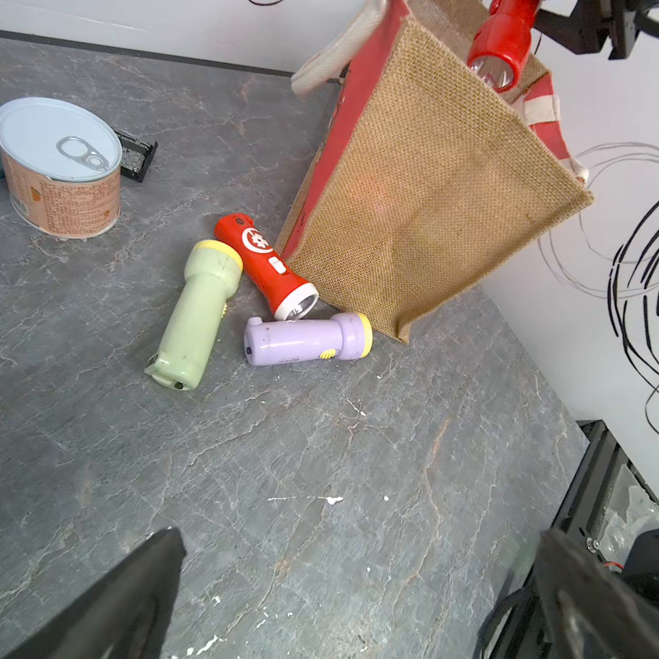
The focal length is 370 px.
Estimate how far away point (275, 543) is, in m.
0.284
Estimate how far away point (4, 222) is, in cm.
28.5
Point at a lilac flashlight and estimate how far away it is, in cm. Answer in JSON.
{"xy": [284, 341], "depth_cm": 32.7}
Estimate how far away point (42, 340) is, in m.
0.265
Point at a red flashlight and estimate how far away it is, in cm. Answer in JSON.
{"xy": [500, 46], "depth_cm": 29.5}
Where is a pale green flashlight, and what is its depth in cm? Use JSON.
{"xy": [214, 264], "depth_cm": 31.5}
